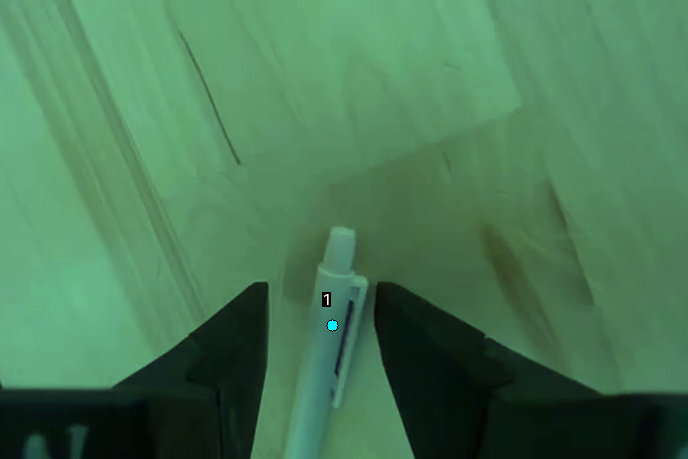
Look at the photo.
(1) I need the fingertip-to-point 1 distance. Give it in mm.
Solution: 11
